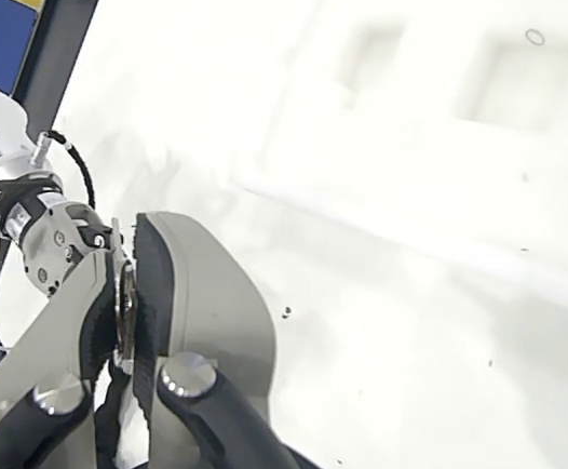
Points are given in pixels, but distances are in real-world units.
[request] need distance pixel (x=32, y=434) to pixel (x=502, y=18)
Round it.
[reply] 0.32m.
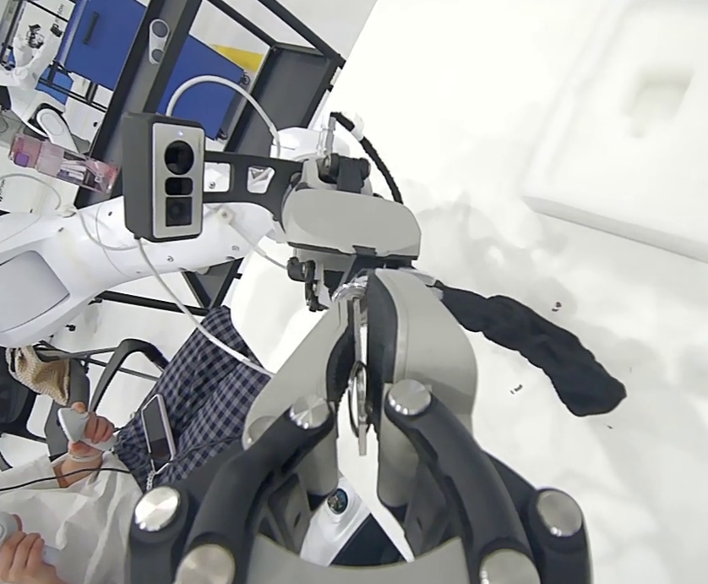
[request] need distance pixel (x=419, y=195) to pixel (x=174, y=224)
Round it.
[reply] 0.31m.
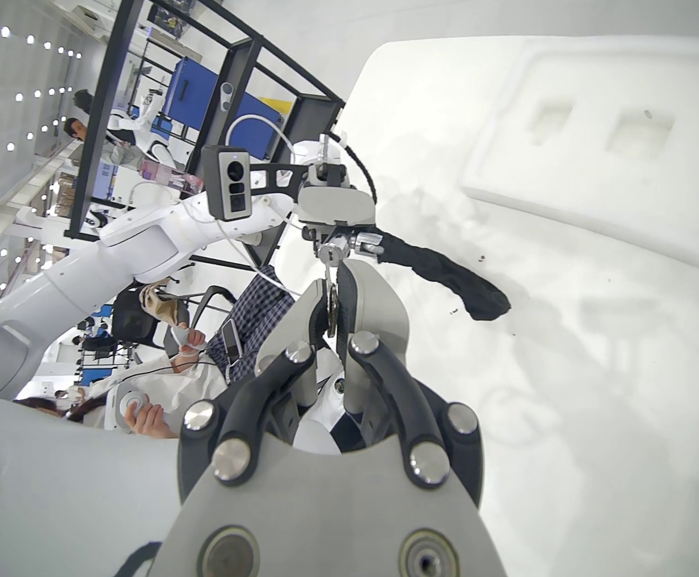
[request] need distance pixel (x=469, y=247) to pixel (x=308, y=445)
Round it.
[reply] 0.42m.
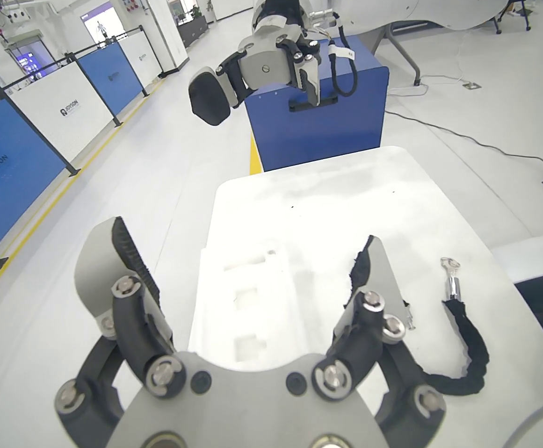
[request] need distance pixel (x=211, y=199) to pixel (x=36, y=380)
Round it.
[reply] 1.51m.
